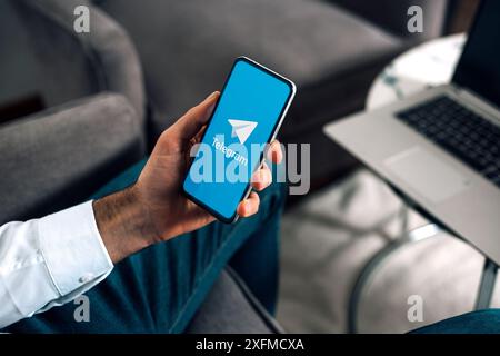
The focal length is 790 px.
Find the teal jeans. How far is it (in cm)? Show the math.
Location: (173, 274)
Endpoints: (5, 329), (278, 229)
Apparent size = sqrt((278 - 5)^2 + (329 - 229)^2) = 291 px
True size ≈ 34.5 cm
Distance = focal length * true size / apparent size = 790 * 34.5 / 291 = 93.7 cm
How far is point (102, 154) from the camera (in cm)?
97.2
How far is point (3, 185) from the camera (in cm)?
89.4
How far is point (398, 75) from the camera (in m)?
1.145
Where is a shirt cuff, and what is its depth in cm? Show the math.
Location: (72, 248)
Endpoints: (66, 209), (79, 287)
Apparent size = sqrt((79 - 66)^2 + (287 - 209)^2) = 79 px
True size ≈ 8.4 cm
Distance = focal length * true size / apparent size = 790 * 8.4 / 79 = 84.0 cm
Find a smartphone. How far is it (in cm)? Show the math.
Location: (237, 137)
Endpoints: (207, 209), (267, 68)
Apparent size = sqrt((267 - 207)^2 + (209 - 68)^2) = 153 px
True size ≈ 15.9 cm
Distance = focal length * true size / apparent size = 790 * 15.9 / 153 = 82.1 cm
